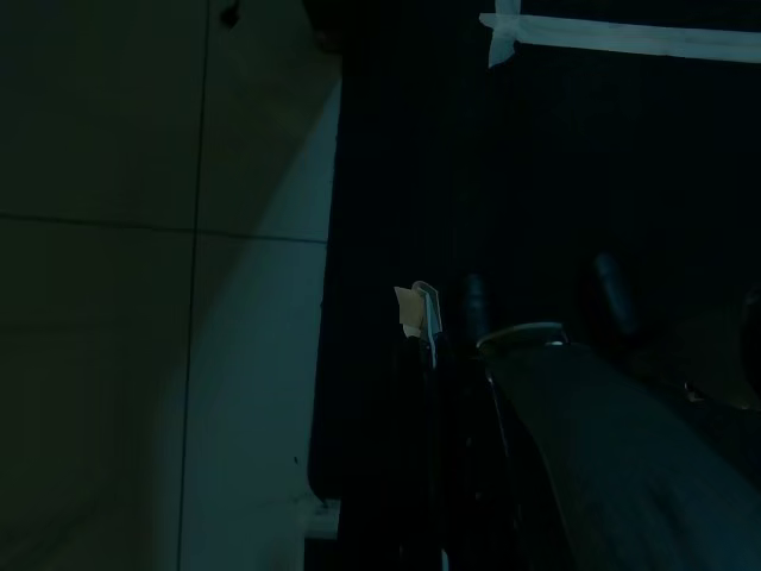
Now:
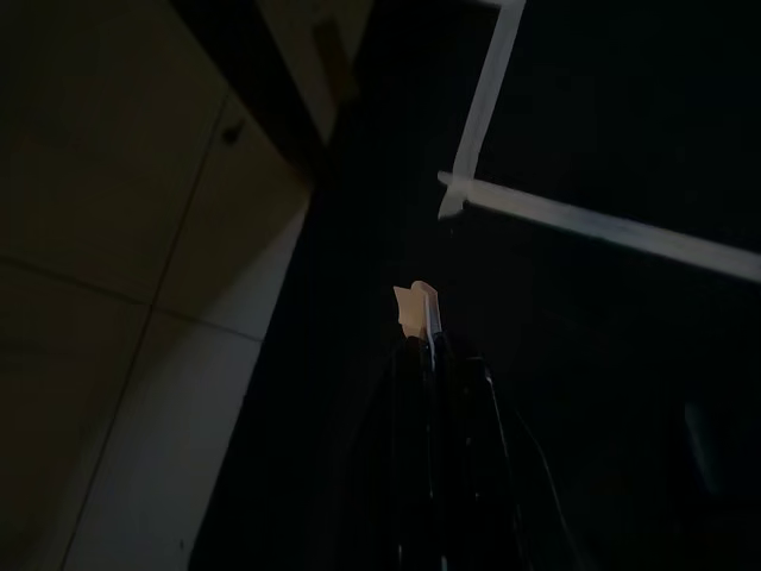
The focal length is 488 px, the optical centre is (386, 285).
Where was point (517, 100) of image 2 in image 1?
out of view
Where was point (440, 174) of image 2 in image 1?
[482, 16]
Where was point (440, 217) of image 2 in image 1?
[490, 66]
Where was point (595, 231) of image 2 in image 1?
[658, 49]
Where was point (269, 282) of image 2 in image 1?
[319, 177]
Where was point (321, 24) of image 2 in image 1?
out of view
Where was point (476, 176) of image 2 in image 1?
[523, 11]
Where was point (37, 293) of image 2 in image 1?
[54, 247]
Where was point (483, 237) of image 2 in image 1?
[542, 79]
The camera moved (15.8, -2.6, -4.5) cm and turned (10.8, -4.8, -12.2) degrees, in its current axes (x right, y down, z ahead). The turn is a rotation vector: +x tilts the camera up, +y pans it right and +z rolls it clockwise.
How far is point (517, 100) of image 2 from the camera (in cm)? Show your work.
In image 1: out of view, so can't triangulate
Depth by eye: about 70.7 cm
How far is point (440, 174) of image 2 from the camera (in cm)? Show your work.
In image 1: (482, 16)
Lens distortion: small
With the camera's turn undone = (482, 16) rotated by (-10.8, 4.8, 12.2) degrees = (559, 149)
Disparity in x = 559 - 440 = 119 px
Pixels from centre = 559 - 386 = 173 px
Depth = (focal length * move right - pixels from centre * move ahead) / disparity = (488 * 15.8 - 173 * (-4.5)) / 119 = (7710.4 - (-778.5)) / 119 = 8488.9 / 119 = 71.3 cm
